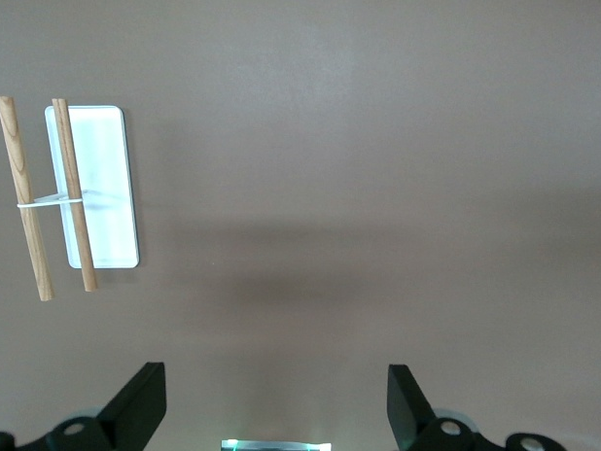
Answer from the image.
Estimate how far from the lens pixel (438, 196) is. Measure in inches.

Roughly 22.0 in.

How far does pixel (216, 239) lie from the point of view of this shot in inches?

The depth is 22.6 in.

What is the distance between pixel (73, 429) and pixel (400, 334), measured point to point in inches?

Just about 22.5 in.

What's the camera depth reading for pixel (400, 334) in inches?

The camera is 24.1 in from pixel (400, 334).

